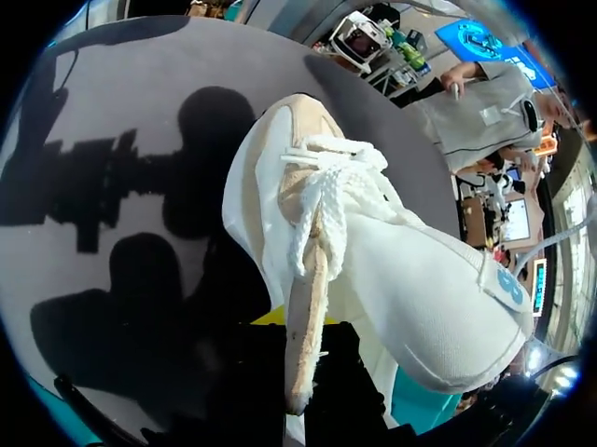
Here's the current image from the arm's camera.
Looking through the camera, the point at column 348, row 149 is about 109 mm away.
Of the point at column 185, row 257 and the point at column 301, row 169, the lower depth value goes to the point at column 301, row 169.
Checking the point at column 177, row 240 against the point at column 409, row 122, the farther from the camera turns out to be the point at column 409, row 122.
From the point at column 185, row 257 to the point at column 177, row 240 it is 16 mm.
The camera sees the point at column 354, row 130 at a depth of 292 mm.
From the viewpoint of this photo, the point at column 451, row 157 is 646 mm away.
